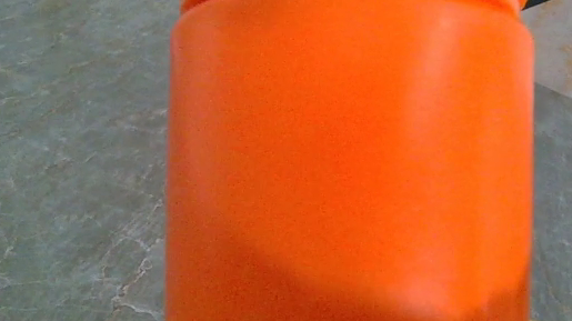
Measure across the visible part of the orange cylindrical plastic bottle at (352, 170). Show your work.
Actual size ≈ 5.0 cm
Endpoints: (169, 169), (531, 172)
Size in pixels = sqrt((531 - 169)^2 + (172 - 169)^2) = 362 px
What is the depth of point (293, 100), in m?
0.050
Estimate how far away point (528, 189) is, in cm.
6.1
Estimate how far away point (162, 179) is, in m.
0.271
